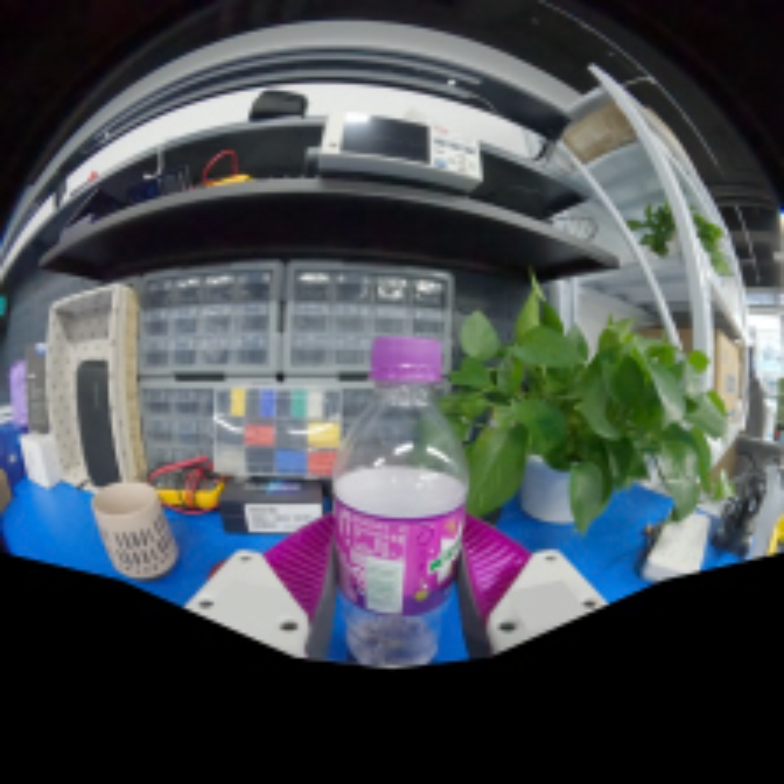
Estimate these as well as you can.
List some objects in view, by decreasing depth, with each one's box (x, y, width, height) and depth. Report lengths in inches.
1. colorful parts organizer box: [214, 385, 129, 95]; 16.0 in
2. black shelf: [42, 178, 574, 106]; 14.9 in
3. yellow multimeter: [154, 480, 70, 31]; 14.1 in
4. black box: [220, 480, 102, 56]; 13.2 in
5. white power strip: [186, 550, 122, 108]; 2.8 in
6. white power strip: [486, 550, 120, 104]; 2.8 in

